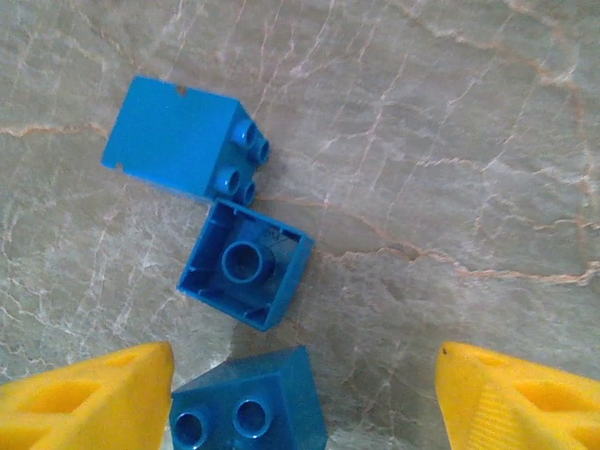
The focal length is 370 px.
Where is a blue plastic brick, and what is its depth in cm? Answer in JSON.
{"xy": [255, 402], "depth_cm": 9.0}
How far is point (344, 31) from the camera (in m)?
0.143
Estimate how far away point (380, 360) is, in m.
0.122
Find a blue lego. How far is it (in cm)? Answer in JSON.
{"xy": [190, 141], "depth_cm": 11.2}
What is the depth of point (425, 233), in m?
0.126
